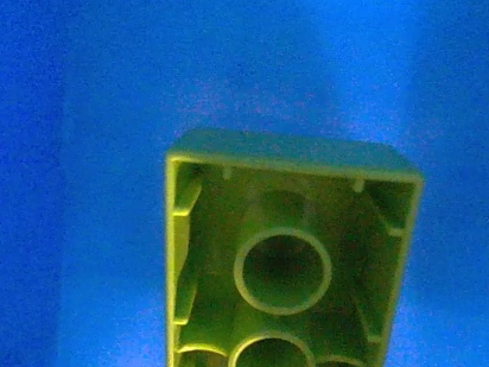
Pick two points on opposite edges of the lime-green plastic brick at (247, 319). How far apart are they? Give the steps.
Real span ~ 3.1 cm
Opposite edges: (167, 319), (392, 319)
Span in the image = 392 - 167 = 225 px
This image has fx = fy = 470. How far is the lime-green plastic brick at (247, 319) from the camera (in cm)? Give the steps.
Depth = focal length * real span / span in the image = 470 * 3.1 / 225 = 6.5 cm
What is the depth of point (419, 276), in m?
0.116
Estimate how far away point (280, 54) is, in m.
0.110
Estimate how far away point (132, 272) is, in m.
0.118
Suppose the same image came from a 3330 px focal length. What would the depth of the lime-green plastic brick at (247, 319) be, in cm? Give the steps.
Depth = focal length * real span / span in the image = 3330 * 3.1 / 225 = 45.9 cm
